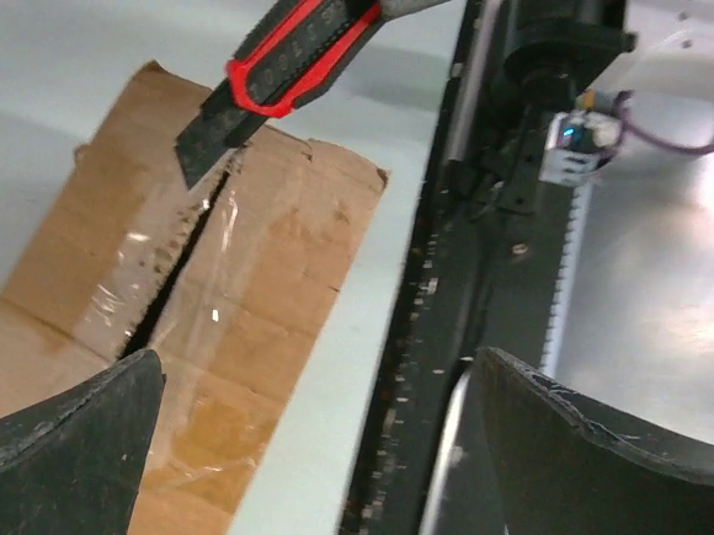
Query: What forward distance along the gripper's pointing direction separates the fingertips from the cardboard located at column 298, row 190?
1) 37 cm
2) 11 cm
3) 68 cm
4) 20 cm
Result: 2
Query: How far across, left or right, is the cardboard from the jaws?
Result: 1 cm left
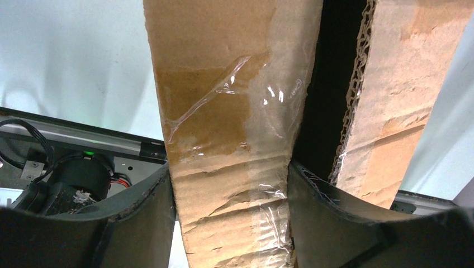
Query: What forward distance along the gripper's pointing direction separates the fingertips from the cardboard located at column 412, row 29?
1) 2 cm
2) 3 cm
Result: 1
Query: How far across, left or right, is the cardboard located at column 412, row 29 from the jaws?
1) 8 cm right
2) 8 cm left
Result: 1
